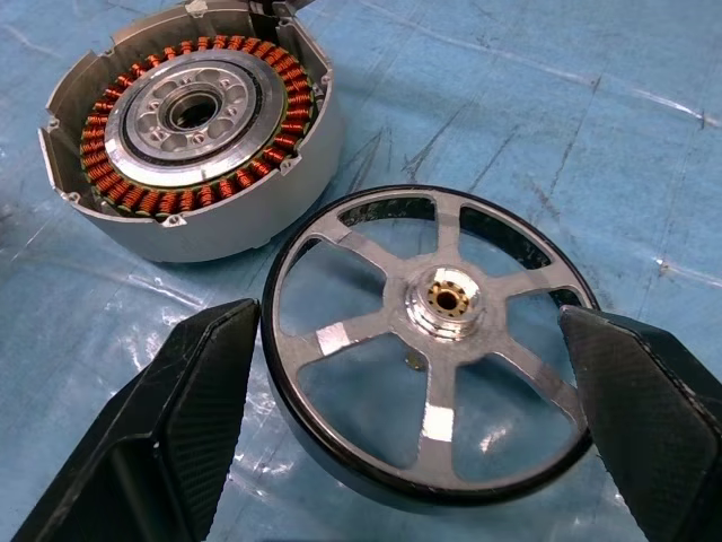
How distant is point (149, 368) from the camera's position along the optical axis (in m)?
0.07

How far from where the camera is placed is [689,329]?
122mm

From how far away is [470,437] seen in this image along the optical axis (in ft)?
0.38

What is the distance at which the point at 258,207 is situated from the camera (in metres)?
0.13

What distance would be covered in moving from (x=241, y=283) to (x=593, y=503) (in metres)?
0.12

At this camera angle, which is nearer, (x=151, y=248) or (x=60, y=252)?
(x=151, y=248)

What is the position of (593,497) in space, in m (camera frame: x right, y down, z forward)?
(0.057, 0.054, 0.107)

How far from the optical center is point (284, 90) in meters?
0.15

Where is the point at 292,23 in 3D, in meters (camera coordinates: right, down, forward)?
(-0.023, -0.087, 0.153)

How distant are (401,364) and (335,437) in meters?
0.04

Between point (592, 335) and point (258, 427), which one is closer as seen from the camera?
point (592, 335)

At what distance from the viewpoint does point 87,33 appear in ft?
0.72

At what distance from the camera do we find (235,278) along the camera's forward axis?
0.15 m

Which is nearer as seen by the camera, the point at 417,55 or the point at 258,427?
the point at 258,427

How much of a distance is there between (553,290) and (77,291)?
0.510ft

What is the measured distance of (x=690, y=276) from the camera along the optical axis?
129 mm

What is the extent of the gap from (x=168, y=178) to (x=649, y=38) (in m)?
0.18

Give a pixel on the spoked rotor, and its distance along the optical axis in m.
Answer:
(449, 302), 0.117 m
